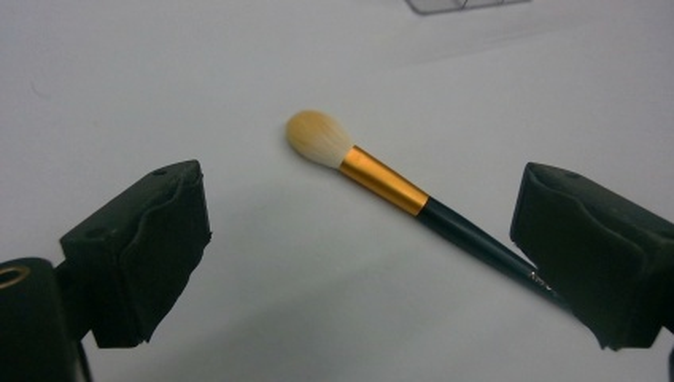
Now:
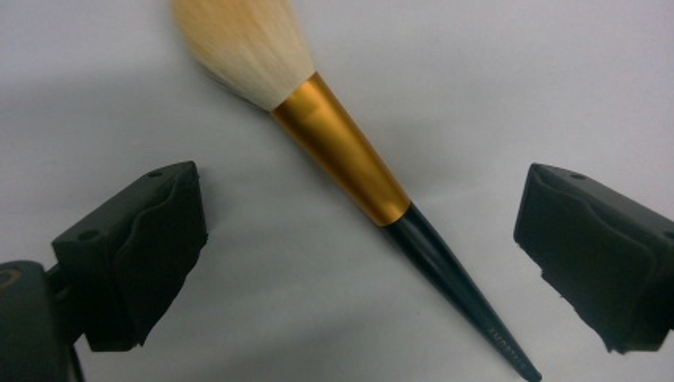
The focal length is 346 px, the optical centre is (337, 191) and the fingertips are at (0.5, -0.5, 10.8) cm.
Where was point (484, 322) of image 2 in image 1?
[520, 269]
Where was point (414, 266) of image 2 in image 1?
[445, 240]
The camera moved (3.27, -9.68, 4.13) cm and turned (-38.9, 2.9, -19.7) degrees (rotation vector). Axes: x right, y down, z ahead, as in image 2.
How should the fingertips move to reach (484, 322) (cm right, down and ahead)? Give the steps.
In image 1: (520, 269)
Lens distortion: small
With the camera's turn undone = (520, 269) rotated by (38.9, -2.9, 19.7) degrees = (507, 86)
Disparity in y = 86 - 322 = -236 px
Pixels from centre = 86 - 191 = -105 px
Depth = (focal length · move down - pixels from centre · move ahead) / disparity = (346 · (-9.68) - (-105) · 4.13) / (-236) = (-3349.28 - (-433.65)) / (-236) = -2915.63 / (-236) = 12.4 cm
Right of the camera = (x - centre x) · depth / focal length = (484 - 337) · 12.4 / 346 = 5.3 cm
Down from the camera = (y - centre y) · depth / focal length = (322 - 191) · 12.4 / 346 = 4.7 cm
Offset = (right, down, depth) - fingertips = (5.3, 4.7, 12.4) - (0.5, -0.5, 10.8) = (4.8, 5.2, 1.6) cm
If I closed now, would that point be between the fingertips? no
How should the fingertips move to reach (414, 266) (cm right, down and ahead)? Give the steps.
In image 1: (445, 240)
Lens distortion: small
With the camera's turn undone = (445, 240) rotated by (38.9, -2.9, 19.7) degrees = (455, 29)
Disparity in y = 29 - 266 = -237 px
Pixels from centre = 29 - 191 = -162 px
Depth = (focal length · move down - pixels from centre · move ahead) / disparity = (346 · (-9.68) - (-162) · 4.13) / (-237) = (-3349.28 - (-669.06)) / (-237) = -2680.22 / (-237) = 11.3 cm
Right of the camera = (x - centre x) · depth / focal length = (414 - 337) · 11.3 / 346 = 2.5 cm
Down from the camera = (y - centre y) · depth / focal length = (266 - 191) · 11.3 / 346 = 2.4 cm
Offset = (right, down, depth) - fingertips = (2.5, 2.4, 11.3) - (0.5, -0.5, 10.8) = (2.0, 2.9, 0.5) cm
If I closed now, would that point be between the fingertips? no
